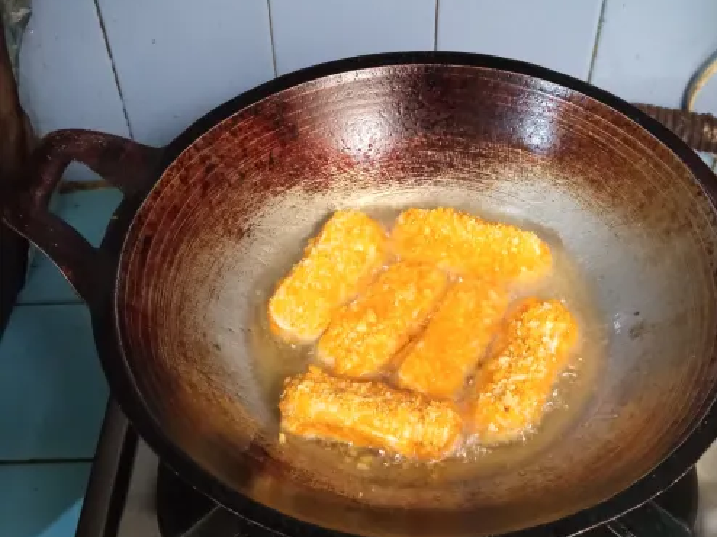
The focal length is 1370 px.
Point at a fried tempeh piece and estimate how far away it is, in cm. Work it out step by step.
Location: (369, 415)
Edges: (282, 398), (459, 433)
Size in pixels = √((459 - 282)² + (433 - 398)²) = 180 px
Physical size ≈ 9.1 cm
Distance = focal length × physical size / size in pixels = 1370 × 9.1 / 180 = 69.3 cm
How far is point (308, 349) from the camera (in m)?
0.751
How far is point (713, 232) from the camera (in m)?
0.696
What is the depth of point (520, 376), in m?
0.718
